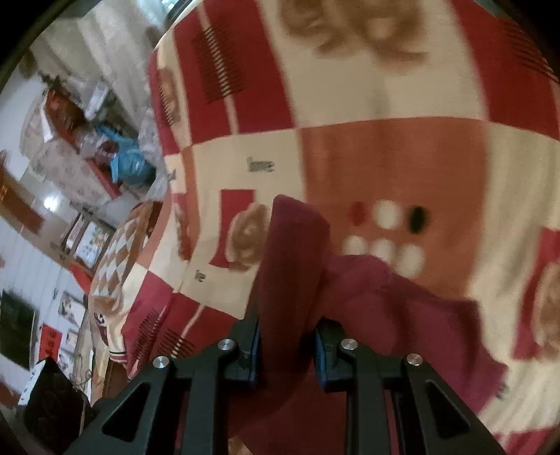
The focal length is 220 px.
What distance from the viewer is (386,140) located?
0.665 ft

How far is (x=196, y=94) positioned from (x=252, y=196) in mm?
247

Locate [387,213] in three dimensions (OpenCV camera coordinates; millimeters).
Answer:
(131, -42, 245)

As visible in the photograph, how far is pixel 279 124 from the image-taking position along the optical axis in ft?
0.906

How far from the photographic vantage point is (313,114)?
240mm

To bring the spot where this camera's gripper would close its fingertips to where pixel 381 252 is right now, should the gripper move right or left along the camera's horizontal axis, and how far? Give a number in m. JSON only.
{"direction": "right", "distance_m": 0.127}

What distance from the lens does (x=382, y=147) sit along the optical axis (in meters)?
0.211

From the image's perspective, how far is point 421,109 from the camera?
157 mm

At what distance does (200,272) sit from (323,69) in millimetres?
415

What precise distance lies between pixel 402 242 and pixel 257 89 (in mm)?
297

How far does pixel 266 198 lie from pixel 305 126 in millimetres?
139

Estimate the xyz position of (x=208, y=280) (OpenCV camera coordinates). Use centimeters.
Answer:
(-14.5, 6.5, 40.4)

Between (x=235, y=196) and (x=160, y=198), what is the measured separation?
1.359 ft

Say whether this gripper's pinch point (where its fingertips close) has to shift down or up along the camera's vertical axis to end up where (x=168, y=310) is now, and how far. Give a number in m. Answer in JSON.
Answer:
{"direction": "down", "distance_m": 0.106}

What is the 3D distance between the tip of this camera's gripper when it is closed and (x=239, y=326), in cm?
4.5

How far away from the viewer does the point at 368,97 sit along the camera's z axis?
18.5 centimetres

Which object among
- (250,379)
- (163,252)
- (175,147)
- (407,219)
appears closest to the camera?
(250,379)

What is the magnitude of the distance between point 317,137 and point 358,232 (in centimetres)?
13.9

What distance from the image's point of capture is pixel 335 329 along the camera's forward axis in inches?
3.46

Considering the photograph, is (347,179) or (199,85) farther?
(199,85)

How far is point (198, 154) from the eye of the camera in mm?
395

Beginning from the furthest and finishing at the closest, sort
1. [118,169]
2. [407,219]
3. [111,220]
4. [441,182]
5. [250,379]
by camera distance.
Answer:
[111,220], [118,169], [407,219], [441,182], [250,379]

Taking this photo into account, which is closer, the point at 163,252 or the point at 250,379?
the point at 250,379

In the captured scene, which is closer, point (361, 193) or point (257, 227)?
point (361, 193)

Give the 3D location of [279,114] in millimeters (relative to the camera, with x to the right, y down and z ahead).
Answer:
(-5, -190, 268)

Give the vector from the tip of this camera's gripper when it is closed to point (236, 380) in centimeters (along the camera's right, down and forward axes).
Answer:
(-1.7, 0.9, -6.7)

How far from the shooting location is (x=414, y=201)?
0.214 meters
